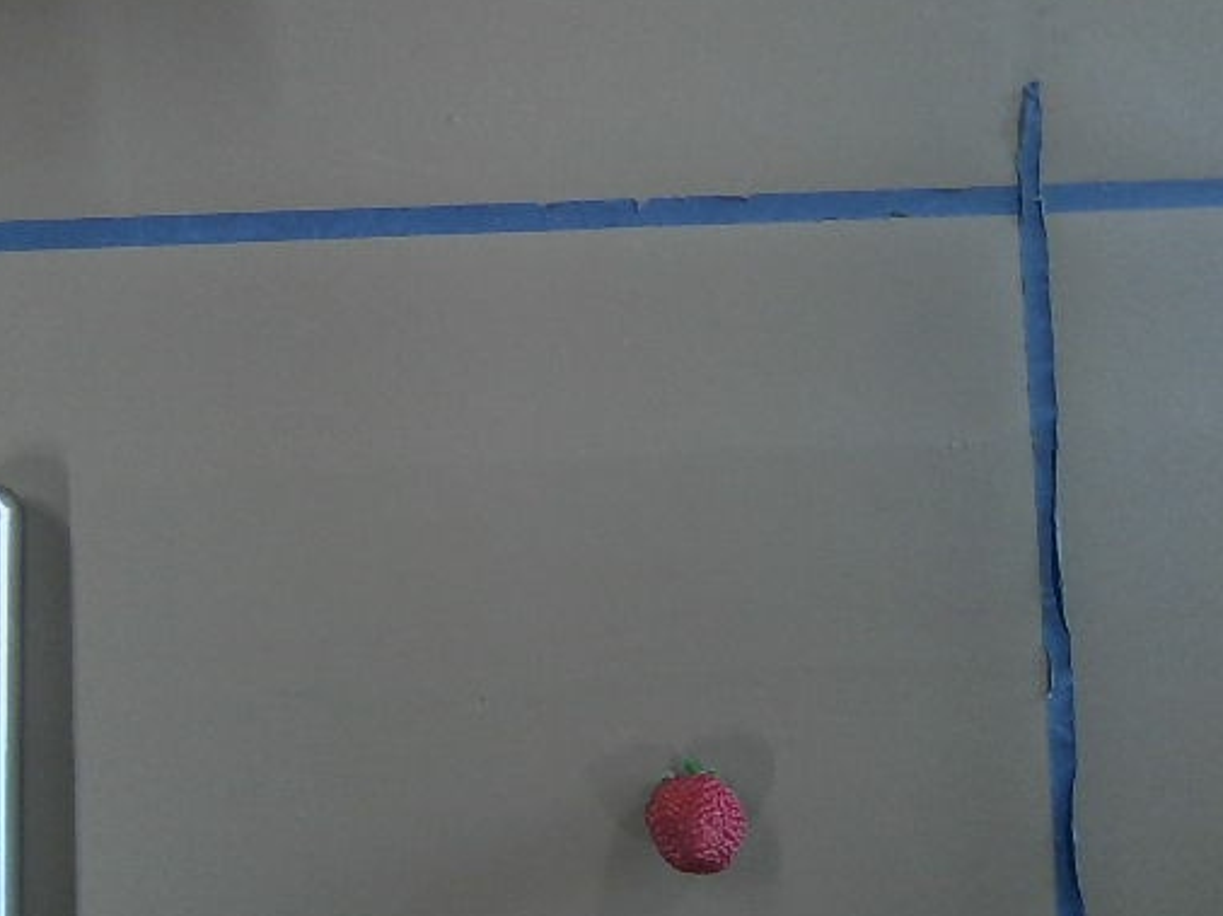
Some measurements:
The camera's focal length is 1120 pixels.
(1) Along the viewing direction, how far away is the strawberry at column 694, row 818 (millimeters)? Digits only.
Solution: 342
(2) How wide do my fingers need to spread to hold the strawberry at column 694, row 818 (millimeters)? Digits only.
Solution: 30
